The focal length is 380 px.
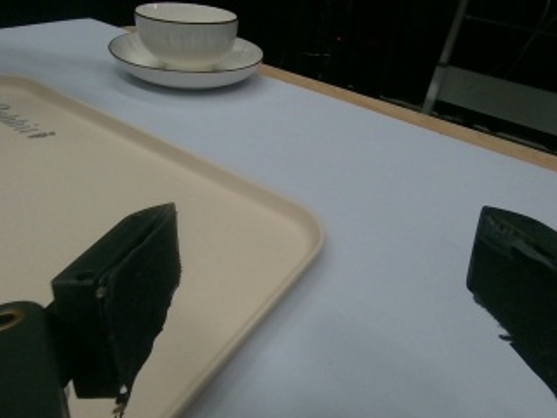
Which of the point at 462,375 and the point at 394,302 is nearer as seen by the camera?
the point at 462,375

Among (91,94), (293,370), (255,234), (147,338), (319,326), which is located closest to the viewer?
(147,338)

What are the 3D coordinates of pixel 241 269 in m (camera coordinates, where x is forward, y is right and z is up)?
(0.223, -0.022, -0.035)

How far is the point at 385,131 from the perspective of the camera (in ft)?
1.30

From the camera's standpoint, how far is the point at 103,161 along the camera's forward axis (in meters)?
0.30

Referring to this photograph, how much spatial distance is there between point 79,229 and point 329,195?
0.17m

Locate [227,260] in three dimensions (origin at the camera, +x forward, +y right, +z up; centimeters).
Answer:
(22.7, -3.0, -3.1)

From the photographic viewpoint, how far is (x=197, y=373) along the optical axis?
17.0 centimetres

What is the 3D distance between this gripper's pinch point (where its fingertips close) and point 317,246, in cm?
11.6

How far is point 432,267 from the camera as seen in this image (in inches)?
9.48

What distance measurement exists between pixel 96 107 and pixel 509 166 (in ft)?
1.29

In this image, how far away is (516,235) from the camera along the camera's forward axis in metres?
0.08

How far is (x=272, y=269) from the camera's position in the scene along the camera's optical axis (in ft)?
0.74

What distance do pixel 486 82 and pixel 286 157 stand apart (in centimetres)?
151.4

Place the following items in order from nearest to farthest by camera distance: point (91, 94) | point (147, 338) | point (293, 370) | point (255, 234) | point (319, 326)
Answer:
1. point (147, 338)
2. point (293, 370)
3. point (319, 326)
4. point (255, 234)
5. point (91, 94)

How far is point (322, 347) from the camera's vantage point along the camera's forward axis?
0.19 metres

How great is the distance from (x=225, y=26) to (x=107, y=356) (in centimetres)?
40.6

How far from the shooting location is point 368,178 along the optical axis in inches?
12.57

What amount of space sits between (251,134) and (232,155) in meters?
0.04

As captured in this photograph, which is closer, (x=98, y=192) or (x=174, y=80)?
(x=98, y=192)

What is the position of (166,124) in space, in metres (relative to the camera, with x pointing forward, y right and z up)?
(0.362, -0.107, 0.080)

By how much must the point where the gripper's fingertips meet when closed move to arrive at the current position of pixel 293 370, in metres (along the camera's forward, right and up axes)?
(0.064, -0.004, -0.069)

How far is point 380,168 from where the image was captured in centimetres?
33.5

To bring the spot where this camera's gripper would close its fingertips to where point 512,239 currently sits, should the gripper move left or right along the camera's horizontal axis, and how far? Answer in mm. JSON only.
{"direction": "right", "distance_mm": 38}

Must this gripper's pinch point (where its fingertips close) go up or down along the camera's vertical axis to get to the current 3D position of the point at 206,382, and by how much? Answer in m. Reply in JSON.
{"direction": "down", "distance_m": 0.066}

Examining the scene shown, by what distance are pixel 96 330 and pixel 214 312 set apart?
137 mm

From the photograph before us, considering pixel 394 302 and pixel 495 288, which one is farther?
pixel 394 302
